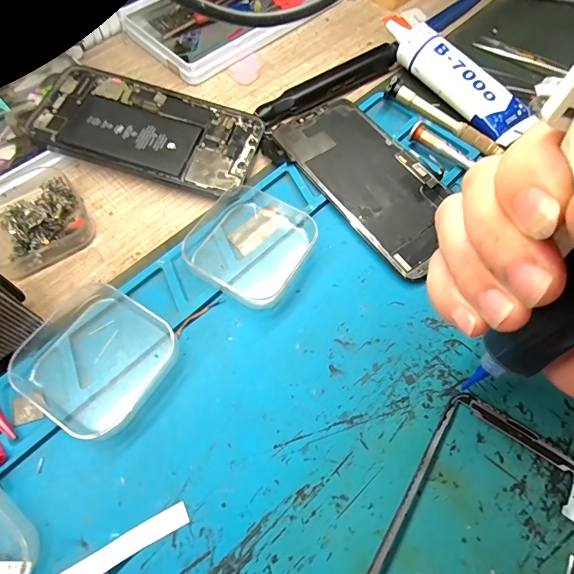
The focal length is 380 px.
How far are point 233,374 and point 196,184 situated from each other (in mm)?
124

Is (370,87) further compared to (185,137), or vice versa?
(370,87)

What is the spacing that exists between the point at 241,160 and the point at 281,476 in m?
0.190

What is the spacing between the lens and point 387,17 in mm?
343

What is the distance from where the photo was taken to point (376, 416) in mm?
187

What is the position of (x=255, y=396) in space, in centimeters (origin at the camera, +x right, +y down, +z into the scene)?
(-1.6, 5.5, 19.1)

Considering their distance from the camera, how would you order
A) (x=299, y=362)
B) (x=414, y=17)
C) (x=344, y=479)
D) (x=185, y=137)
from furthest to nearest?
(x=414, y=17) → (x=185, y=137) → (x=299, y=362) → (x=344, y=479)

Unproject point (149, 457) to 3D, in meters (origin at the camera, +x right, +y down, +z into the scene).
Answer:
(-0.064, 0.079, 0.177)

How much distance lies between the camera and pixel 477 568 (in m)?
0.160

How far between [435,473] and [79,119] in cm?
29.4

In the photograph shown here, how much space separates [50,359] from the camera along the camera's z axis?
192mm

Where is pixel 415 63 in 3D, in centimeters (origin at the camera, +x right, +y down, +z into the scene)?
(9.6, -16.8, 28.6)

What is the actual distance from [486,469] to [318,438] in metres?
0.079

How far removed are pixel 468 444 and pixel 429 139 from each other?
0.189 meters

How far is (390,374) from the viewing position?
197 millimetres

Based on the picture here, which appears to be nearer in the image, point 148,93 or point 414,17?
point 148,93

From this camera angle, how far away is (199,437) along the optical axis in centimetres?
18.2

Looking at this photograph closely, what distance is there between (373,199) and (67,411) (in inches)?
8.02

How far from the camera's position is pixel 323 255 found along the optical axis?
22.7 cm

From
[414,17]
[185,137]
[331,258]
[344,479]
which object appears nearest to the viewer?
[344,479]

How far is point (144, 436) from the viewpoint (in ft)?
0.597

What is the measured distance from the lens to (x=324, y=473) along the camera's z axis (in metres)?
0.176

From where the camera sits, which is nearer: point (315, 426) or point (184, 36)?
point (315, 426)
